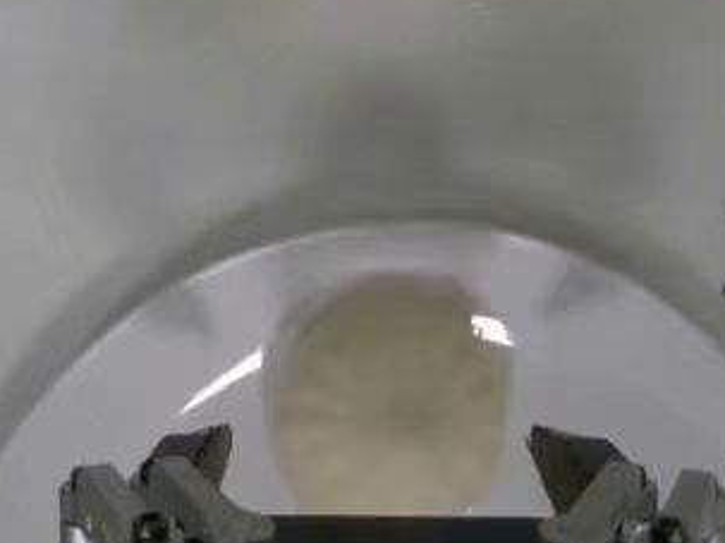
Using depth, how far is the spot at pixel <183, 314> from the spot at pixel <307, 295>?
A. 1.9 cm
B. 4.3 cm
C. 2.9 cm
=> B.
Looking at this photo, what's the depth of the spot at pixel <307, 295>?
A. 6.7 cm
B. 13.6 cm
C. 56.0 cm
D. 27.6 cm
=> D.
Tell me the distance from the viewpoint to the spot at pixel <247, 242>.
A. 141.2 cm
B. 83.6 cm
C. 29.3 cm
D. 49.5 cm
=> C.
